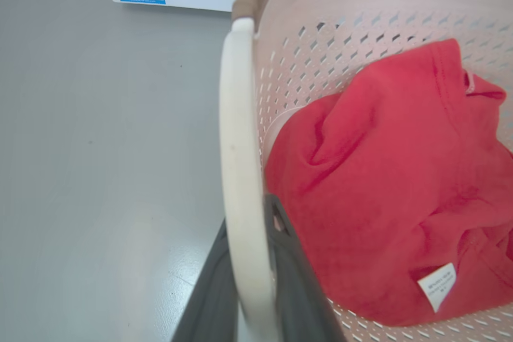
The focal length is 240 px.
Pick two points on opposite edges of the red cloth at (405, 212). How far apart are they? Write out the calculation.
True size: about 17.8 cm
Edge pixels: (366, 67), (434, 320)
Apparent size = sqrt((434 - 366)^2 + (320 - 67)^2) = 262 px
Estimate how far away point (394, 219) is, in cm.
13.6
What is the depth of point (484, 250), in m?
0.162
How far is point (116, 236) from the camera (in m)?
0.202
